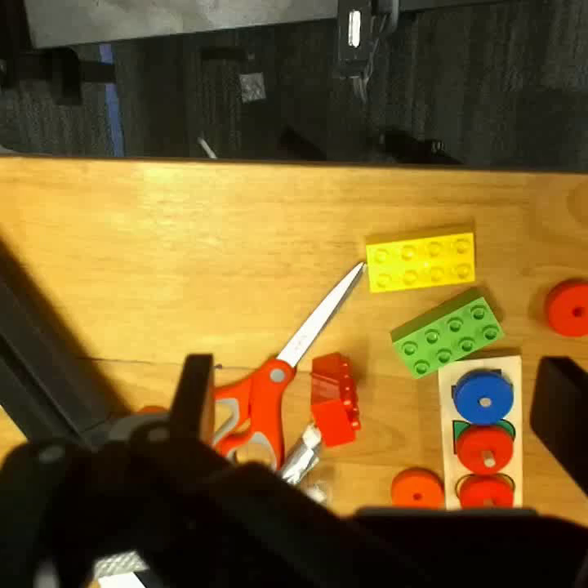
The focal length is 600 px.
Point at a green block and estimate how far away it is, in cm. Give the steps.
Location: (447, 334)
Edge pixels: (400, 358), (494, 309)
Size in pixels = √((494 - 400)² + (358 - 309)²) = 106 px
True size ≈ 6.6 cm
Distance from the camera = focal length · true size / size in pixels = 600 · 6.6 / 106 = 37.4 cm
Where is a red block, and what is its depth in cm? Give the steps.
Location: (333, 400)
Edge pixels: (311, 402), (357, 397)
Size in pixels = √((357 - 311)² + (402 - 397)²) = 46 px
True size ≈ 2.9 cm
Distance from the camera = focal length · true size / size in pixels = 600 · 2.9 / 46 = 37.8 cm
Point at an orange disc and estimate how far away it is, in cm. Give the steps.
Location: (416, 487)
Edge pixels: (390, 487), (443, 487)
Size in pixels = 443 - 390 = 53 px
True size ≈ 3.8 cm
Distance from the camera = focal length · true size / size in pixels = 600 · 3.8 / 53 = 43.0 cm
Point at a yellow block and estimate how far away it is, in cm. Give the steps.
Location: (421, 262)
Edge pixels: (367, 266), (474, 257)
Size in pixels = √((474 - 367)² + (266 - 257)²) = 107 px
True size ≈ 6.5 cm
Distance from the camera = focal length · true size / size in pixels = 600 · 6.5 / 107 = 36.4 cm
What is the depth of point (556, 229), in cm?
37.2
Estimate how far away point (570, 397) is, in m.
0.14
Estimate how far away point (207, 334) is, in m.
0.43
